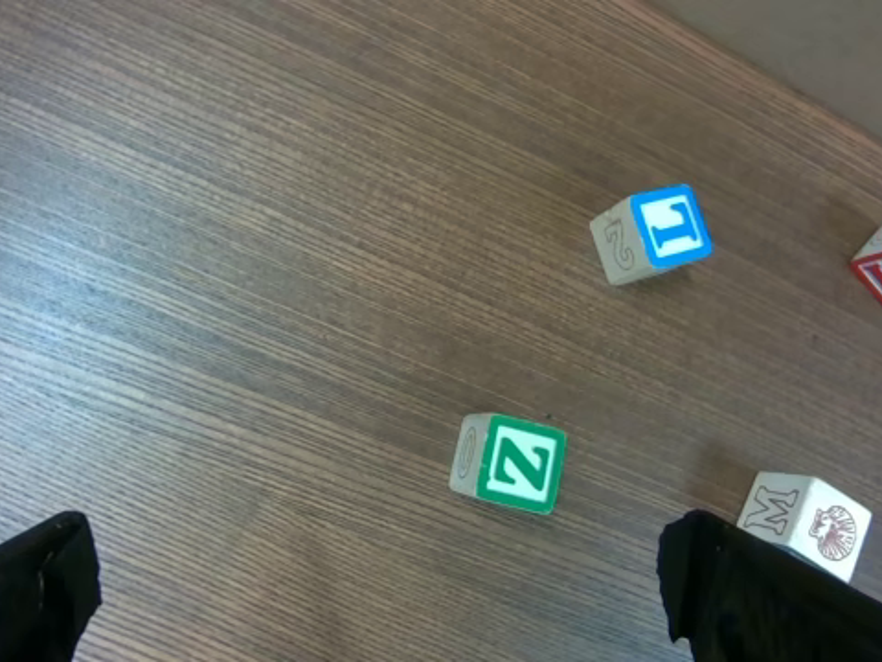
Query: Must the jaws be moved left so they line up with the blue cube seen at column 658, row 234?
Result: no
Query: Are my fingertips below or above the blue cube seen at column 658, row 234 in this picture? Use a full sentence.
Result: In the picture, the fingertips are below the blue cube seen at column 658, row 234.
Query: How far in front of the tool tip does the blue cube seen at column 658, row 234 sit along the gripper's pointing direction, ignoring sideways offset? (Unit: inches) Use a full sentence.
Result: The forward distance from the fingertips along the approach axis to the blue cube seen at column 658, row 234 is 6.3 inches.
